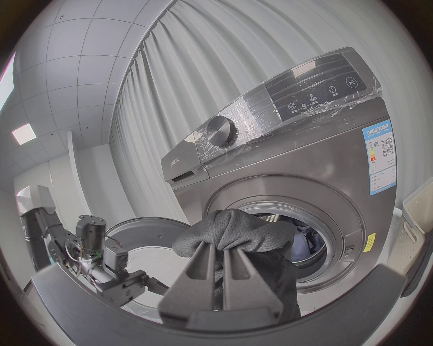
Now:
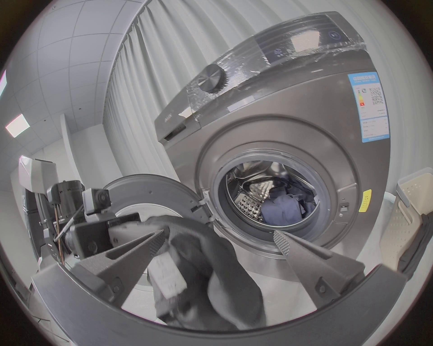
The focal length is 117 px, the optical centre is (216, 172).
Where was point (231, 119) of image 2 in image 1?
[241, 174]
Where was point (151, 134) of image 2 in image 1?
[158, 164]
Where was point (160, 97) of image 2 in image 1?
[166, 127]
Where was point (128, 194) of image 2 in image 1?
[137, 238]
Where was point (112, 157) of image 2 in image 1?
[117, 179]
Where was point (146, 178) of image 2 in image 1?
[155, 222]
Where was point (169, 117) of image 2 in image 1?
[177, 161]
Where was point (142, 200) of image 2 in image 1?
[151, 243]
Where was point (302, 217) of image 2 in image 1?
[310, 252]
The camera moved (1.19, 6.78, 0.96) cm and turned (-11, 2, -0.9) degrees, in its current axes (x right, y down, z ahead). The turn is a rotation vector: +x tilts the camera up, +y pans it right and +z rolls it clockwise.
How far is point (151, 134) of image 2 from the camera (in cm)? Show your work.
Same point in image 1: (158, 164)
Lens distortion: too large to triangulate
Estimated depth ≈ 126.6 cm
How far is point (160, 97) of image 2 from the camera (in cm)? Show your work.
Same point in image 1: (166, 127)
Lens distortion: too large to triangulate
Estimated depth ≈ 96.0 cm
